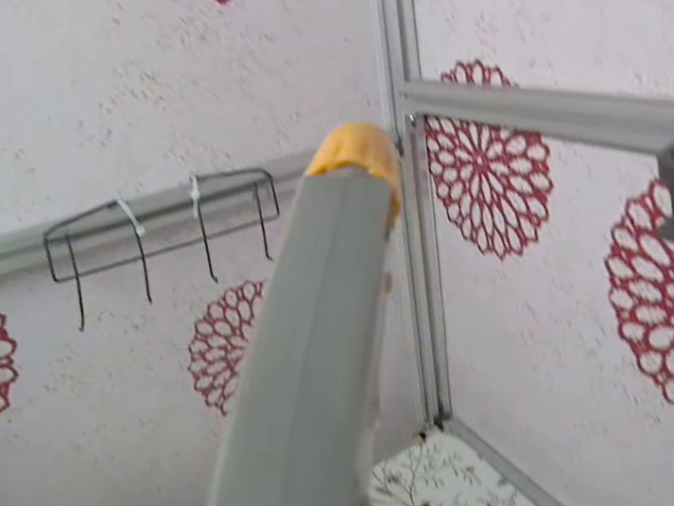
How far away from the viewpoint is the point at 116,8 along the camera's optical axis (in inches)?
24.50

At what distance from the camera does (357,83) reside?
2.508ft

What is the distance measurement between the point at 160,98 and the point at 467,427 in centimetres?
56.9

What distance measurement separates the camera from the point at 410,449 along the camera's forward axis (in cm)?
84.5

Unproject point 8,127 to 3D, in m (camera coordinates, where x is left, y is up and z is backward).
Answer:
(0.326, 0.117, -0.604)

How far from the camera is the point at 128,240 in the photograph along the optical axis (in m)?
0.671

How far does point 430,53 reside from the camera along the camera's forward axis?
733 mm

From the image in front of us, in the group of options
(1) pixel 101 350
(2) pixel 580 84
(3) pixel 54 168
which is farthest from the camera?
(1) pixel 101 350

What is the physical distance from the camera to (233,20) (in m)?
0.678

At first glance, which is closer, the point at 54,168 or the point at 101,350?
the point at 54,168

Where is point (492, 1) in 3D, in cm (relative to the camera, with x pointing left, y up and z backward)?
(-15.1, 23.1, -62.1)

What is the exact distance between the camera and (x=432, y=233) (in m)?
0.832

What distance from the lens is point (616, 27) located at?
50.9 centimetres

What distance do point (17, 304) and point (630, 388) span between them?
2.008 ft

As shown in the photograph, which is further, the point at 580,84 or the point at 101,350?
the point at 101,350

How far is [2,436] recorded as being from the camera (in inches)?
26.53

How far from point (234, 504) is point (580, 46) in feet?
1.830

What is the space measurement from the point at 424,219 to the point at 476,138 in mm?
150

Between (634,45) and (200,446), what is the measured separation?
61.7cm

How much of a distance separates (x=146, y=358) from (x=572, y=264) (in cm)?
47.1

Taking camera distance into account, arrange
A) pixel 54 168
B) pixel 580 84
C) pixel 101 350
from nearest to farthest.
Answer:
pixel 580 84 < pixel 54 168 < pixel 101 350

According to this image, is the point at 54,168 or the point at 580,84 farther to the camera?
the point at 54,168

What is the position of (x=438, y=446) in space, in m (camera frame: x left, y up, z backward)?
(-0.128, -0.232, -0.844)
